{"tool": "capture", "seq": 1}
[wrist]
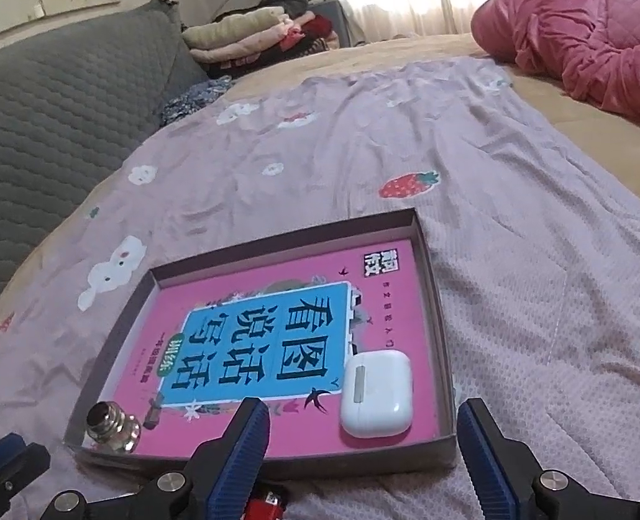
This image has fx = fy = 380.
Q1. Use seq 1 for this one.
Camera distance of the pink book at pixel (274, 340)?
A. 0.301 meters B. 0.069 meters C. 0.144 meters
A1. A

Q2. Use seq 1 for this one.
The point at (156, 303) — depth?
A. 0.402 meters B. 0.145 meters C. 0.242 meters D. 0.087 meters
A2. A

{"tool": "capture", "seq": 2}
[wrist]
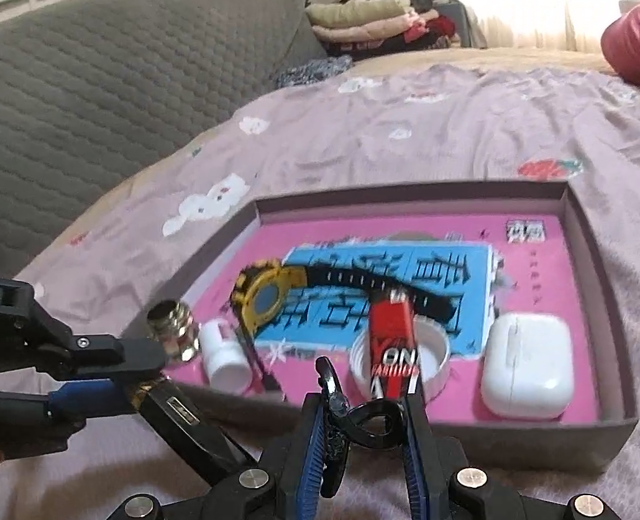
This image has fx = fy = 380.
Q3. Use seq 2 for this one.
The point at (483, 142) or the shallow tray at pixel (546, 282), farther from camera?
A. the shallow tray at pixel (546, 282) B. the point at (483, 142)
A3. B

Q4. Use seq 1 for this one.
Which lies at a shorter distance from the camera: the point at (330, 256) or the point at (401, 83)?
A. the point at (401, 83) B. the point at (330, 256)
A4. B

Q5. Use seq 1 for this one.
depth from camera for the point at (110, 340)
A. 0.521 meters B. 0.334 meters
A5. B

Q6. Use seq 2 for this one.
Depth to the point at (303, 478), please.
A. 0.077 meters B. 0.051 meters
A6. A

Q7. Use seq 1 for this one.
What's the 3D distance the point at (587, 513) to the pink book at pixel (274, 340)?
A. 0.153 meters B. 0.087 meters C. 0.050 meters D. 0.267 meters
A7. D

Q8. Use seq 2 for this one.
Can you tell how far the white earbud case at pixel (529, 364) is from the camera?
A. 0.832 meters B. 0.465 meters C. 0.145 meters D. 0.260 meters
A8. C

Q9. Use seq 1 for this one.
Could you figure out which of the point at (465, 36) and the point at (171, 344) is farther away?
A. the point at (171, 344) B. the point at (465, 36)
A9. B

